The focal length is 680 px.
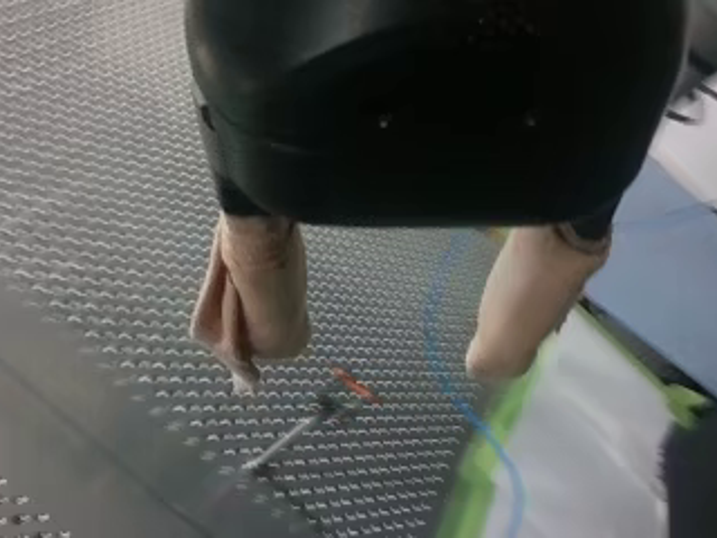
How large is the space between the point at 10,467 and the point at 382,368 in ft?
1.31

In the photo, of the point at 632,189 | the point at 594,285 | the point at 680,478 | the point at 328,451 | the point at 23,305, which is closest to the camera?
the point at 23,305

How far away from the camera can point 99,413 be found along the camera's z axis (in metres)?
0.56

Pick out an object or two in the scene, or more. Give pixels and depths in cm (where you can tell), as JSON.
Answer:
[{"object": "cable", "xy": [431, 350]}, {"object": "red-tipped post", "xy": [326, 409], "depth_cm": 54.3}]

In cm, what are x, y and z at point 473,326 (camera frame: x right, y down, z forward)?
(15.8, 7.8, 92.7)

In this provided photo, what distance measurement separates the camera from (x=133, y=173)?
0.73 m

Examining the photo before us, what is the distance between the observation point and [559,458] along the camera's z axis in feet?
2.88

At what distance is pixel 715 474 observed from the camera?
0.94 meters

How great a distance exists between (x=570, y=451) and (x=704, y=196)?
0.95 meters

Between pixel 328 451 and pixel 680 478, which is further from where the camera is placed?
pixel 680 478

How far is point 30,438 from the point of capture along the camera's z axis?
1.707ft

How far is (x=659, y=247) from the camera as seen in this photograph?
1.27 m

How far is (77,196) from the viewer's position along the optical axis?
0.67m

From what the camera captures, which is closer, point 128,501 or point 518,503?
point 128,501

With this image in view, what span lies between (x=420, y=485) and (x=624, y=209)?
784mm

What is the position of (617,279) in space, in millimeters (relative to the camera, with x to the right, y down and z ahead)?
(441, 17, 1161)

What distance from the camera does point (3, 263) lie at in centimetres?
58.6

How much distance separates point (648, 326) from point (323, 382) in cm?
66.3
